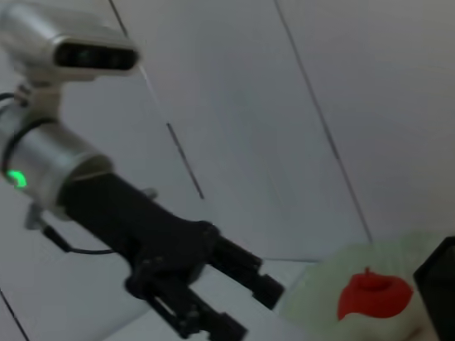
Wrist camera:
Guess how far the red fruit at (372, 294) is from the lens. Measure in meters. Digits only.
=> 0.501
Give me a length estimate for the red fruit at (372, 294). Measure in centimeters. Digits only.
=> 7.4
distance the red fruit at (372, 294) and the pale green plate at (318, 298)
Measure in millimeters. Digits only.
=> 102
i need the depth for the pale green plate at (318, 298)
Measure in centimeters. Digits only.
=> 59.2
